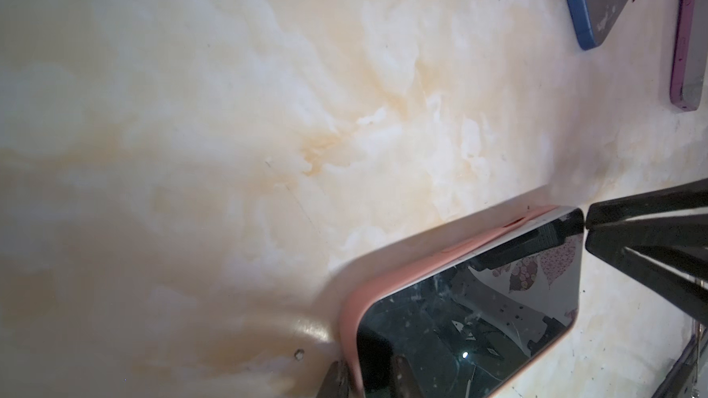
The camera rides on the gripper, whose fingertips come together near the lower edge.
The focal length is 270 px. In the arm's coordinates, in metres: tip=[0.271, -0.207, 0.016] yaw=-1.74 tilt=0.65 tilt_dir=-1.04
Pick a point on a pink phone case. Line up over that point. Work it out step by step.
Pink phone case: pixel (349, 328)
Where the gripper would land: (364, 378)
Gap right in the picture ≈ -0.005 m
Gap up in the picture ≈ 0.017 m
Picture right, in the arm's axes = (cos(yaw), sin(yaw)) = (cos(-1.74), sin(-1.74)) = (-0.168, -0.986)
Picture up, in the arm's axes = (-sin(yaw), cos(yaw)) = (0.986, -0.168)
Move = gap right · picture right + gap up · picture up = -0.005 · (-0.168, -0.986) + 0.017 · (0.986, -0.168) = (0.018, 0.002) m
New position = tip + move = (0.271, -0.207) + (0.018, 0.002) = (0.289, -0.205) m
Distance to move = √(0.018² + 0.002²) = 0.018 m
Lined up before moving (within 0.02 m)? 0.018 < 0.02, so yes
